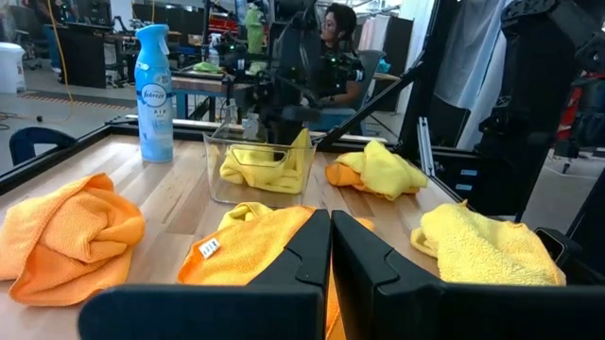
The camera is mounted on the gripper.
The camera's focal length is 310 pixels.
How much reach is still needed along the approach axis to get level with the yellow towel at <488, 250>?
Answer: roughly 17.5 cm
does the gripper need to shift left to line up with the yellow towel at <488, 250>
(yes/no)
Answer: no
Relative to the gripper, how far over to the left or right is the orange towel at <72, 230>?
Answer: 23.9 cm to the left
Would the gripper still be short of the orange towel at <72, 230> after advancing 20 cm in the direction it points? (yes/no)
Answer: no
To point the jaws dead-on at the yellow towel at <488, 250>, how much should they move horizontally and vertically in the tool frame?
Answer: 18.1 cm to the right, 13.0 cm down
